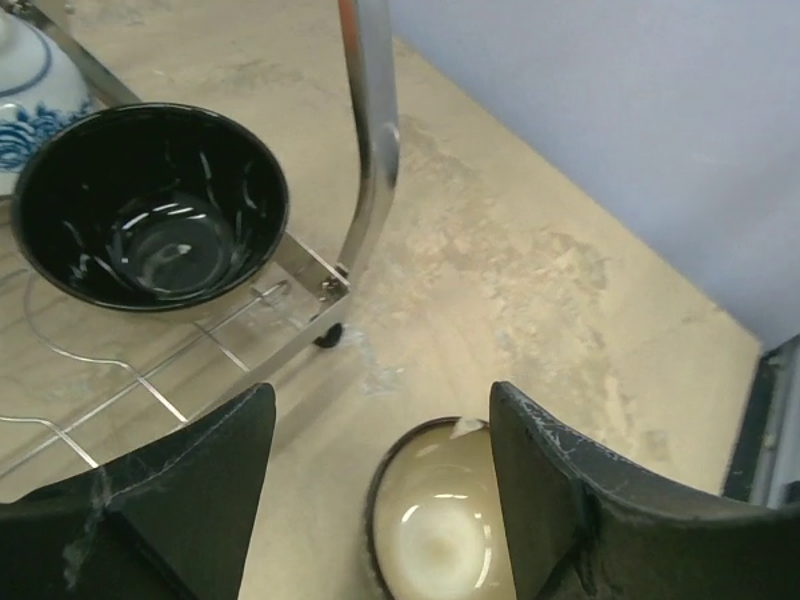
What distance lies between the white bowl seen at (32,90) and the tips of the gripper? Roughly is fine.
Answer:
10 inches.
